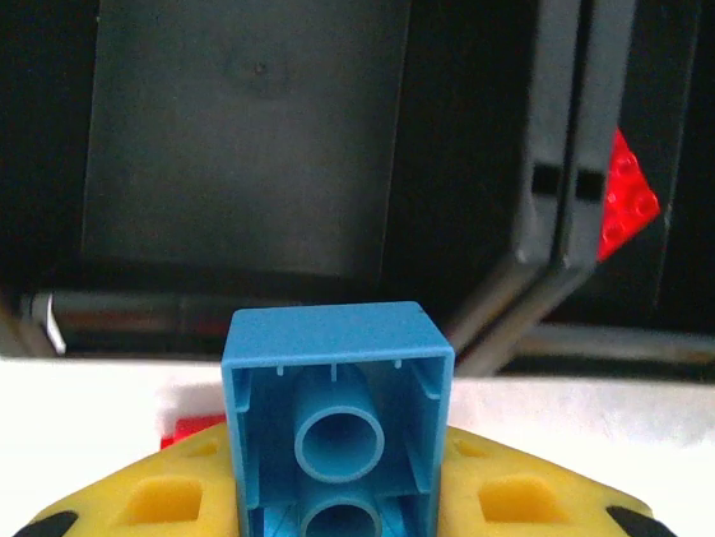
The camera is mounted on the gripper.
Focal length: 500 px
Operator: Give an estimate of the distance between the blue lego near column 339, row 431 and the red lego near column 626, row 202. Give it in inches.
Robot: About 5.7 inches.
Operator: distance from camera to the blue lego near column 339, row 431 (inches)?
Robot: About 3.1 inches.
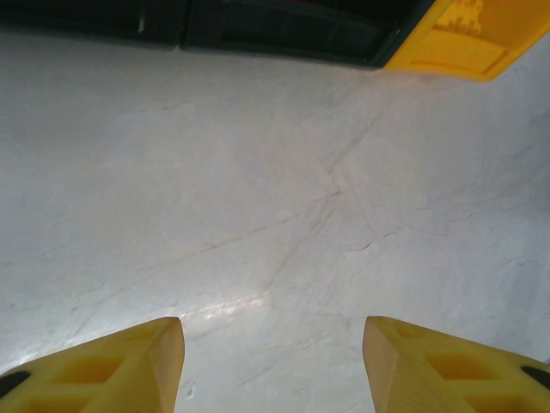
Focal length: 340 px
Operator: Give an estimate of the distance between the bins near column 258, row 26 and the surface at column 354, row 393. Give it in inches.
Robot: About 11.2 inches.
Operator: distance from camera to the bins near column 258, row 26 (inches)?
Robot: About 5.7 inches.
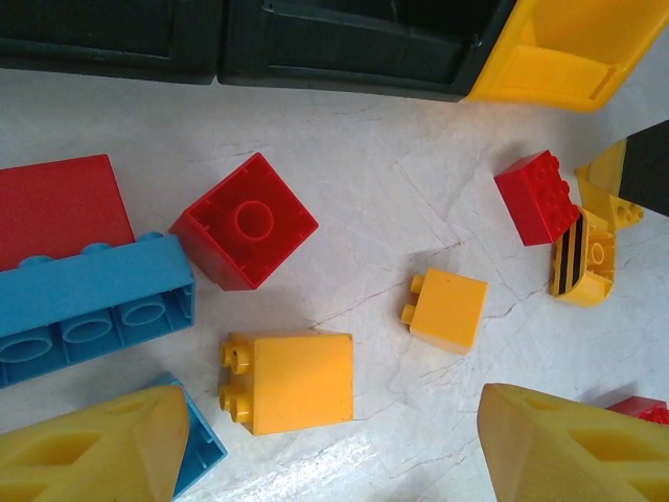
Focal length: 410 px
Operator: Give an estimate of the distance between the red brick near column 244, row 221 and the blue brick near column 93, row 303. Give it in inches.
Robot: About 1.9 inches.
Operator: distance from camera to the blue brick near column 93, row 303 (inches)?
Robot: About 4.4 inches.
